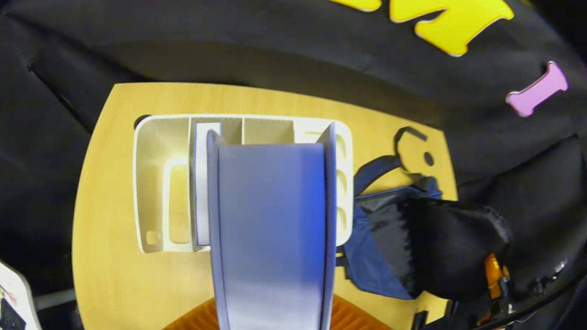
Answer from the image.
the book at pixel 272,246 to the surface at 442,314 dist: 86.8 centimeters
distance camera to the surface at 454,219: 39.9 centimeters
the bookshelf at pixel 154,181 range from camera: 36.3 centimeters
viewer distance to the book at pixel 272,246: 8.1 centimeters
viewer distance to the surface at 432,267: 43.4 centimeters
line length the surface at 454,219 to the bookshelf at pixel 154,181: 60.4 centimeters
